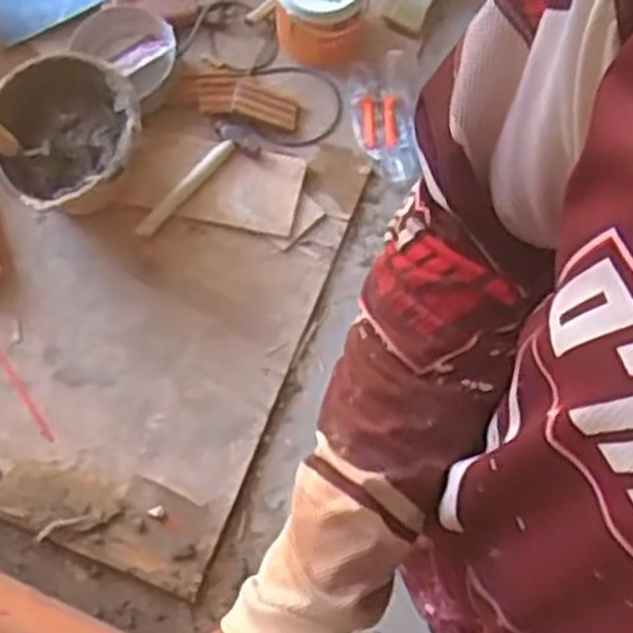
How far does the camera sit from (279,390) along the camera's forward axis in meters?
1.447

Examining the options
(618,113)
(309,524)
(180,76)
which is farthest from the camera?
(180,76)

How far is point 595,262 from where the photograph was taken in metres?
0.278

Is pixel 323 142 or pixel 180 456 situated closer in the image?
pixel 180 456

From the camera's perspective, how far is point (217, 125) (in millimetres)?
1545

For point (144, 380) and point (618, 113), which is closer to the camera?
point (618, 113)

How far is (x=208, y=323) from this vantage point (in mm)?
1485

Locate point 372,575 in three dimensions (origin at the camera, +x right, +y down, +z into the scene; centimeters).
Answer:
(2.6, 12.1, 42.9)

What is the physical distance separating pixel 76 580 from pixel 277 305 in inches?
20.83

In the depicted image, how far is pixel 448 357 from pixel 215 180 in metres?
1.141

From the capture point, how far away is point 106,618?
1363mm

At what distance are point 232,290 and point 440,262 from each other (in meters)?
1.077

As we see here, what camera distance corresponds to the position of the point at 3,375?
143.0 cm

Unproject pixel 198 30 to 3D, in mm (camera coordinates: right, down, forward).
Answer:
(-209, -505, 1577)

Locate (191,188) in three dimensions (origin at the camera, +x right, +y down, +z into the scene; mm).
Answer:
(-213, -218, 1527)

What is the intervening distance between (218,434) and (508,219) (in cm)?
107.1

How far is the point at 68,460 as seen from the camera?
1385 millimetres

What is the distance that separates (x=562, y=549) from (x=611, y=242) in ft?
0.405

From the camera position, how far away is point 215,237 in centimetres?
151.7

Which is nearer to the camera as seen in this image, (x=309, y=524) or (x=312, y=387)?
(x=309, y=524)

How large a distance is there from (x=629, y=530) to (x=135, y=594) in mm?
1211

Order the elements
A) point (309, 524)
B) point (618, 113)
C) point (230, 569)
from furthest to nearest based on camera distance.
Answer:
1. point (230, 569)
2. point (309, 524)
3. point (618, 113)

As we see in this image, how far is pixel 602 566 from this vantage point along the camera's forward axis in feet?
1.020
